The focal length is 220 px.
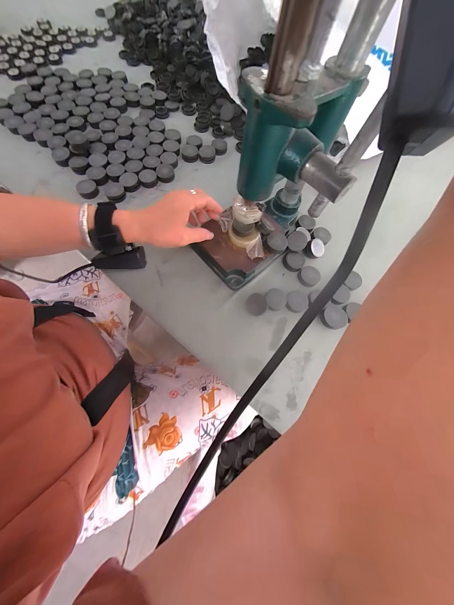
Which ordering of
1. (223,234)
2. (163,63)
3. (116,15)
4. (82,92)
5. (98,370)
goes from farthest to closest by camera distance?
(116,15) → (163,63) → (82,92) → (223,234) → (98,370)

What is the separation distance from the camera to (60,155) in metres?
0.39

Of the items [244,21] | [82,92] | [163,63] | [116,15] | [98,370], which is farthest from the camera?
[116,15]

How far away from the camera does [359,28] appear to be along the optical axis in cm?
17.5

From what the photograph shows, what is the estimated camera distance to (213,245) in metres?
0.33

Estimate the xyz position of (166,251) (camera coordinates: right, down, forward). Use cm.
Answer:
(-10.2, -8.7, 35.4)

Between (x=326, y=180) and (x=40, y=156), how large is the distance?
52.5cm

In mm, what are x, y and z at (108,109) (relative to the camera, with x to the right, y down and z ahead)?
(-257, -422, 441)

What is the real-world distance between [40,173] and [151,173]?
206 millimetres

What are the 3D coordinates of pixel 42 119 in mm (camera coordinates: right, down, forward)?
(-376, -375, 413)

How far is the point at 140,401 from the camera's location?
0.34m

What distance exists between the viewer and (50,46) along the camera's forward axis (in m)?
0.49

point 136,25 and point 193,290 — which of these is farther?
point 136,25

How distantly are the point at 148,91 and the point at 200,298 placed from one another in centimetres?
53.1

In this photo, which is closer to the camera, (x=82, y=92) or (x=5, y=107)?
(x=5, y=107)

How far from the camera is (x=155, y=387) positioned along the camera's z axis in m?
0.35

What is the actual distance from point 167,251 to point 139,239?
0.249 feet

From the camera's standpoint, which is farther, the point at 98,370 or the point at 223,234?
the point at 223,234

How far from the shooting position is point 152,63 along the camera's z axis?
1.697ft

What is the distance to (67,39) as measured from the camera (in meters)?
0.52

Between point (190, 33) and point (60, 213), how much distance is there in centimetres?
65.8

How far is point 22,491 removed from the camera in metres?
0.14

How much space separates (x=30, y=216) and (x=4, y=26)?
78.4 cm
